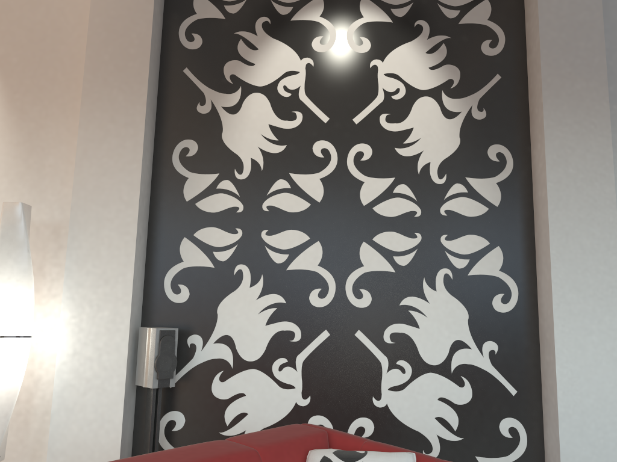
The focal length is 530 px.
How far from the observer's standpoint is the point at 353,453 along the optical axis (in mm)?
1928

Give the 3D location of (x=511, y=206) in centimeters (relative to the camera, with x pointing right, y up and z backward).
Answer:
(126, 16, -333)

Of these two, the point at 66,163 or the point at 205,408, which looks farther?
the point at 66,163

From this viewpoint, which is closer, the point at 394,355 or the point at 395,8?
the point at 394,355

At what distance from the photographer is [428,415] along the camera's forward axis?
10.3 feet

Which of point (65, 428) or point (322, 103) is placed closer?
point (65, 428)

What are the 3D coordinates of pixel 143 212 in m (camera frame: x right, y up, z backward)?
(-1.00, 0.11, -3.23)

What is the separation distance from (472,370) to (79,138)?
2733 mm

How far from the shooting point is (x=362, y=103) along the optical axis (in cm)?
345

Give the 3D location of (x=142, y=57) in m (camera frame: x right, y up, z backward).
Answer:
(-1.02, 1.07, -3.29)

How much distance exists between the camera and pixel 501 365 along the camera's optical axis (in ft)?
10.4

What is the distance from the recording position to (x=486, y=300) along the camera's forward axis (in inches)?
128

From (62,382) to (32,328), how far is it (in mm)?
361

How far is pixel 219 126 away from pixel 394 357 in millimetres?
1810

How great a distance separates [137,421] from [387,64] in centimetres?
271

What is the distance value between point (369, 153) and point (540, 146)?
1037 millimetres

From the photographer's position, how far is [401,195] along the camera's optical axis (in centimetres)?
335

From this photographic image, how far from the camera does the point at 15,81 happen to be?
3.49 metres

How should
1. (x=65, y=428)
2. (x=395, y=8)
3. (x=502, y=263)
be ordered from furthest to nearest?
(x=395, y=8) > (x=502, y=263) > (x=65, y=428)

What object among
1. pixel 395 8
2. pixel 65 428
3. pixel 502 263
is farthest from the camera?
pixel 395 8

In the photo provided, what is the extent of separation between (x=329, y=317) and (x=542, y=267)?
1.30 m

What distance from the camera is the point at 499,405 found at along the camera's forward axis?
10.3 ft

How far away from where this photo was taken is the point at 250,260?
3.29 metres
